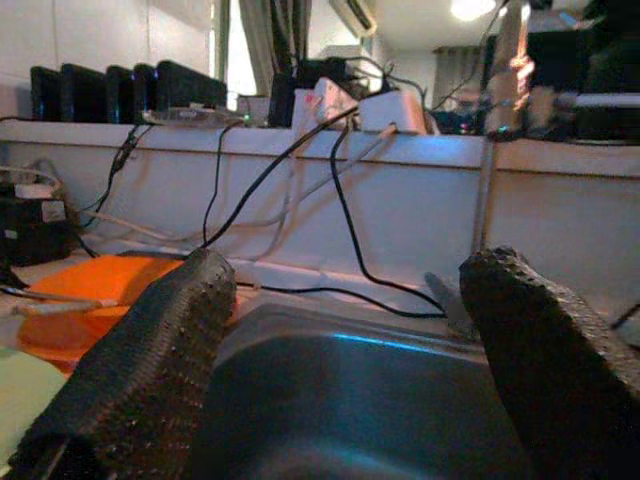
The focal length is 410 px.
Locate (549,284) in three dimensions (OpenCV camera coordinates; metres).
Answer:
(0.044, 0.009, 0.075)

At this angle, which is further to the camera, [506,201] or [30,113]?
[30,113]

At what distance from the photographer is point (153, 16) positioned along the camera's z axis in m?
1.09

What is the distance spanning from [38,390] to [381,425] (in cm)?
34.3

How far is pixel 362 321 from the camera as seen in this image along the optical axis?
1.650 feet

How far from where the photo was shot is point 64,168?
726 millimetres

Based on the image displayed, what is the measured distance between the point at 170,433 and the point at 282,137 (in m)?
0.50

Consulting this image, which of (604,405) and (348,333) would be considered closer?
(604,405)

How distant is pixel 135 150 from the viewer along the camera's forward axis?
65.4 cm

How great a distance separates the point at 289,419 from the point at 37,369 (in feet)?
0.87

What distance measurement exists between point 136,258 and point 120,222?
0.667 feet

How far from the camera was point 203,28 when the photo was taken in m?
1.29

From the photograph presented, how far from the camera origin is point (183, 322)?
69 millimetres

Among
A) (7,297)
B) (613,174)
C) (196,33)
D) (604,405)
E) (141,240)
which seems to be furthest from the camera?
(196,33)

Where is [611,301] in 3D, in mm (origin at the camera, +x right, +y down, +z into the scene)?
(334, 74, 447)

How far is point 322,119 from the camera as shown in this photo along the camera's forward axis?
53.4 centimetres

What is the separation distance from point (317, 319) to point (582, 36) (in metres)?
0.49

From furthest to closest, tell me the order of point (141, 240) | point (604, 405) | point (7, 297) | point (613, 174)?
1. point (141, 240)
2. point (7, 297)
3. point (613, 174)
4. point (604, 405)

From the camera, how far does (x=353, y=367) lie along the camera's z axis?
0.47m

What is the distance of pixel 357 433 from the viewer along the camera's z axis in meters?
0.47

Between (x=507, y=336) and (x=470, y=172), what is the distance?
42.0 cm

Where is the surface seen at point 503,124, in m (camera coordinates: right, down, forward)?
(0.119, -0.071, 0.253)

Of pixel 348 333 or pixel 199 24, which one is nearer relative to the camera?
pixel 348 333
